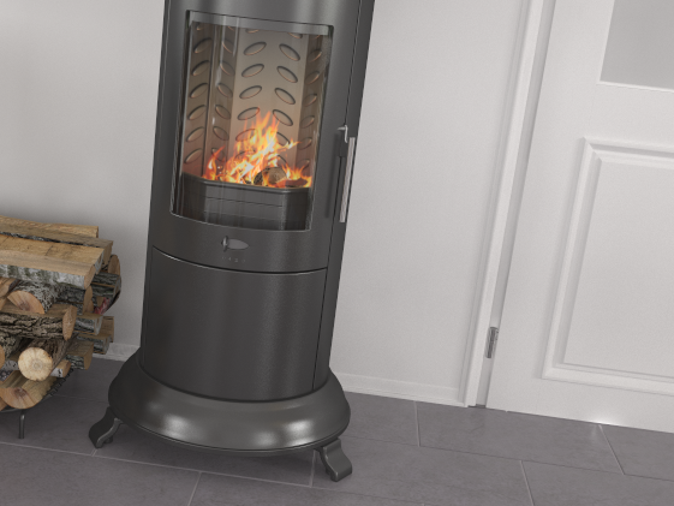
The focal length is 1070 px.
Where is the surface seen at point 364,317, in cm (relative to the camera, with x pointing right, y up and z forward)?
(7, -18, 292)

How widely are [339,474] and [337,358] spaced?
0.57 meters

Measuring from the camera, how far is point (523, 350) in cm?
293

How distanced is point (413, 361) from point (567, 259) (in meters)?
0.49

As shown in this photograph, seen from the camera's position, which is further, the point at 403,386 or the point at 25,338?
the point at 403,386

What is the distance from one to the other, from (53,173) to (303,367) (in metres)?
0.95

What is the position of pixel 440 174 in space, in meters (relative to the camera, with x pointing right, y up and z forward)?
(0.27, 0.20, 2.82)

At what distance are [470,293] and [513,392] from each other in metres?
0.31

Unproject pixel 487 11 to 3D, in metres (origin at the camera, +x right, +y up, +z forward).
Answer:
(0.37, 0.60, 2.71)

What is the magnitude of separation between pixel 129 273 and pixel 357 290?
63 centimetres

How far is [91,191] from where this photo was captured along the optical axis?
2866 millimetres

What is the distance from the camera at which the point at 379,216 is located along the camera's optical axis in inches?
112

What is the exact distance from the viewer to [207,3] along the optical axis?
2.17 metres

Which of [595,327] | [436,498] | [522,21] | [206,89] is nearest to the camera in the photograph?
[206,89]

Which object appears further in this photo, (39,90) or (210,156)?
(39,90)

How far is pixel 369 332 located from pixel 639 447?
77 centimetres

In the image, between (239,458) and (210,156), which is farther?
(239,458)

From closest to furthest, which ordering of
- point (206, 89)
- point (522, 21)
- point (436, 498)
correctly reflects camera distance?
point (206, 89) < point (436, 498) < point (522, 21)

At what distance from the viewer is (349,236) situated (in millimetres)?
2866

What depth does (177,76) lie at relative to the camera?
2249mm

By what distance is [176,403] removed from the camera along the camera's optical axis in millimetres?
2355

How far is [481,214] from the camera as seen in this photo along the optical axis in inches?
112

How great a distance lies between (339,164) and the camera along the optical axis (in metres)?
2.33
